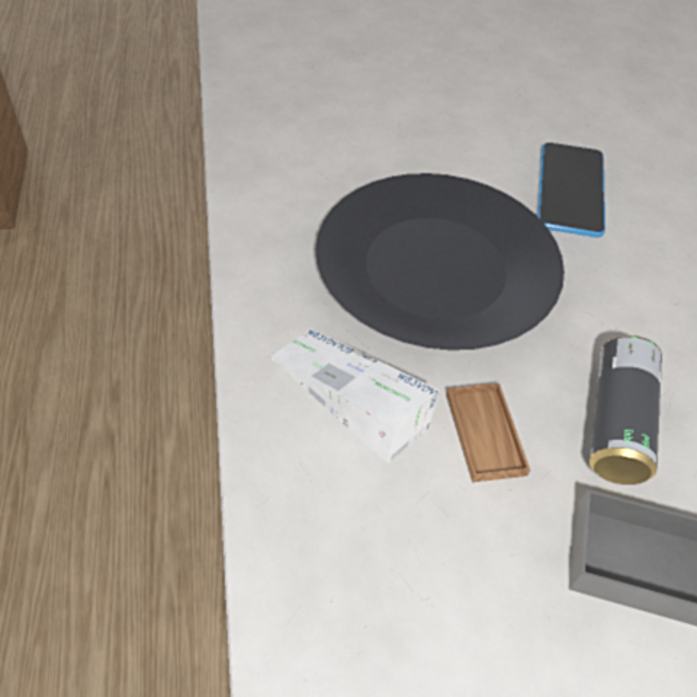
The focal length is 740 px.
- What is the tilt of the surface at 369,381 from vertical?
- ~69 degrees
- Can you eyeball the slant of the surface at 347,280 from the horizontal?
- ~22 degrees
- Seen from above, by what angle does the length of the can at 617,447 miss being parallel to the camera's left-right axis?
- ~74 degrees
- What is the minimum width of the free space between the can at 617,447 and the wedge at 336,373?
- ~0.14 metres
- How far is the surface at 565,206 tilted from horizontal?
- ~0 degrees
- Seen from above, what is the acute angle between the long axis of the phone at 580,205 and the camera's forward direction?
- ~7 degrees
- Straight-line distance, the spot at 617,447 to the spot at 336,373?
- ~0.25 metres
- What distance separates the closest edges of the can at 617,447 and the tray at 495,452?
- ~0.05 metres
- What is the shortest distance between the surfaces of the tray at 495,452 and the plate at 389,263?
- ~0.03 metres
